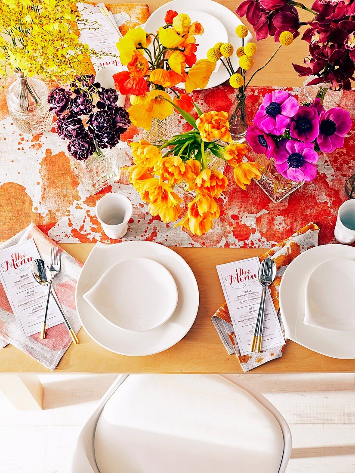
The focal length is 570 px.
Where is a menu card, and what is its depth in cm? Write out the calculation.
Location: (249, 304)
Edge pixels: (233, 262), (265, 349)
Span in pixels = √((265 - 233)² + (349 - 262)²) = 93 px
True span ≈ 20.4 cm
Distance = focal length × true span / span in pixels = 570 × 20.4 / 93 = 125.0 cm
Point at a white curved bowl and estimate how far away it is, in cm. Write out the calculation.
Location: (135, 294)
Edge pixels: (83, 296), (176, 293)
Span in pixels = √((176 - 83)² + (296 - 293)²) = 93 px
True span ≈ 20.0 cm
Distance = focal length × true span / span in pixels = 570 × 20.0 / 93 = 122.6 cm
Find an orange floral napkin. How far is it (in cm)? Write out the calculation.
Location: (282, 264)
Edge pixels: (236, 353), (311, 222)
Span in pixels = √((311 - 236)² + (353 - 222)²) = 151 px
True span ≈ 33.6 cm
Distance = focal length × true span / span in pixels = 570 × 33.6 / 151 = 126.8 cm
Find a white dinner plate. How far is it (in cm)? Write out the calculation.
Location: (145, 337)
Edge pixels: (80, 274), (192, 323)
Span in pixels = √((192 - 80)² + (323 - 274)²) = 122 px
True span ≈ 26.1 cm
Distance = focal length × true span / span in pixels = 570 × 26.1 / 122 = 121.9 cm
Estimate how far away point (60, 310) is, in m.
1.25
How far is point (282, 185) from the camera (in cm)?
132.2
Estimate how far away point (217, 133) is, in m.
1.04
